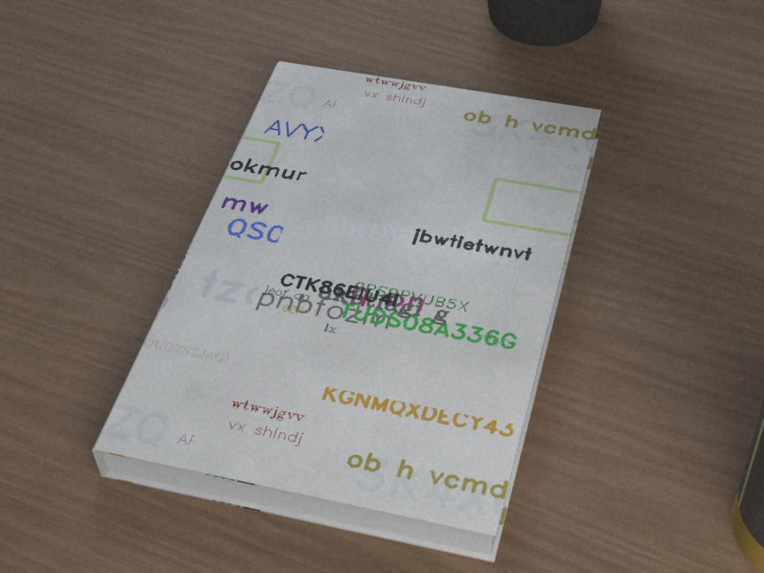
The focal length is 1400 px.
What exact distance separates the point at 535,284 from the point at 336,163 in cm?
10.7

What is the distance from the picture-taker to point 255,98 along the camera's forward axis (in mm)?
656

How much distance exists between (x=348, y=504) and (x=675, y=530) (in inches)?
4.63

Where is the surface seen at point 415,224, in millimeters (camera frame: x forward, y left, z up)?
(575, -14, 25)

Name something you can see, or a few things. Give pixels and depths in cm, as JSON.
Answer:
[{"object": "book", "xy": [363, 310], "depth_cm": 54.6}]

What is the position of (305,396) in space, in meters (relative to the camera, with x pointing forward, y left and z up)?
(0.521, 0.028, -0.041)

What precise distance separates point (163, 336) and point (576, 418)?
0.531 ft

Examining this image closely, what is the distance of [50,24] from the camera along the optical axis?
0.697 meters

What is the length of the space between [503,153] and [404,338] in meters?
0.108

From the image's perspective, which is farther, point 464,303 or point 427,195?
point 427,195

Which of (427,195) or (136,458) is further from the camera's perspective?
(427,195)

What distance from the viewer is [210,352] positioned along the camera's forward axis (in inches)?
21.10

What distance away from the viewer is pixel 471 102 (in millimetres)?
621

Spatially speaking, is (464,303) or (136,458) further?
(464,303)

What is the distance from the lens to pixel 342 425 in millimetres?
512

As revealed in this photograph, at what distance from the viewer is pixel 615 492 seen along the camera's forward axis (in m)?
0.511

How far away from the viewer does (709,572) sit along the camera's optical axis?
1.602 ft

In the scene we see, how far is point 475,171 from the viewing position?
59.3cm
